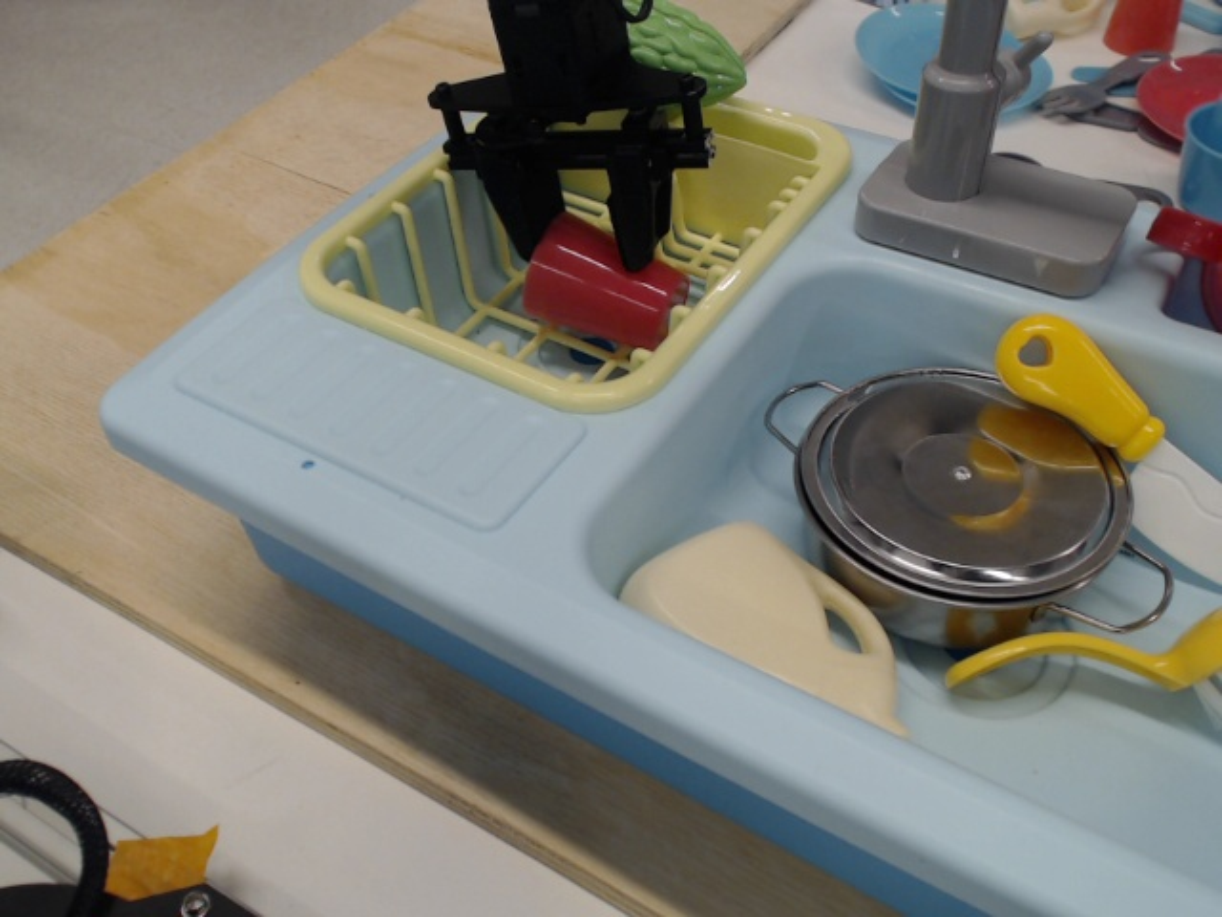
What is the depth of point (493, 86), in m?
0.41
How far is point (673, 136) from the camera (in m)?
0.40
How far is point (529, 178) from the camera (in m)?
0.43
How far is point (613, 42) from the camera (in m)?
0.40
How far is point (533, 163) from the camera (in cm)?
41.7
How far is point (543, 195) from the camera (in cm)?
43.9
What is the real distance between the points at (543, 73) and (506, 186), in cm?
4.7
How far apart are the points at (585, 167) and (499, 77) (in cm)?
4.5
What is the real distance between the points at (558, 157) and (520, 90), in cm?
3.0
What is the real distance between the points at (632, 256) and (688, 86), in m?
0.07
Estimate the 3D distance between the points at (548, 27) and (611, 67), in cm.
3.8
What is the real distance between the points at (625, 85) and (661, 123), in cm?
1.9
